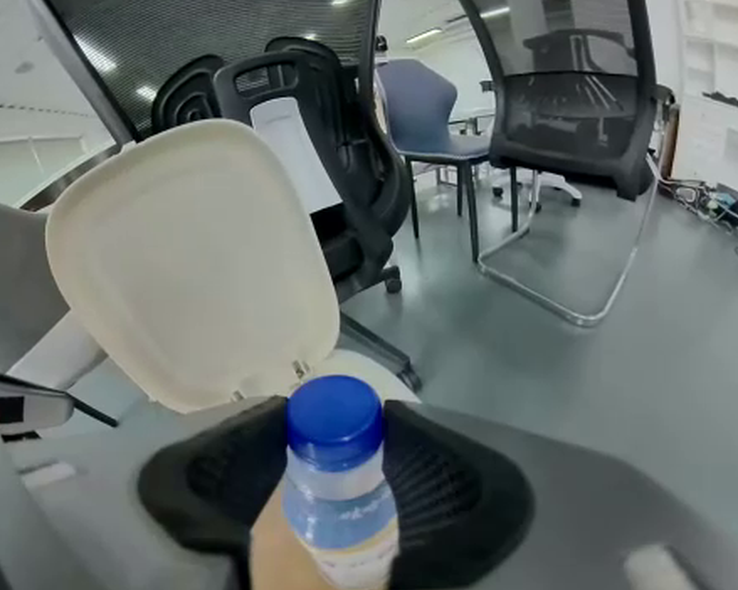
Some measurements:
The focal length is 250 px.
Ranking the surface at 405,274 and the surface at 350,358 by depth, the farther comes out as the surface at 405,274.
The surface at 128,125 appears at a camera distance of 19.3 cm.
A string stretched from the surface at 350,358 to the surface at 165,103 would measure 40.0 cm.
Along the optical axis, the surface at 399,179 is offset behind the surface at 241,91 by 22.8 cm.
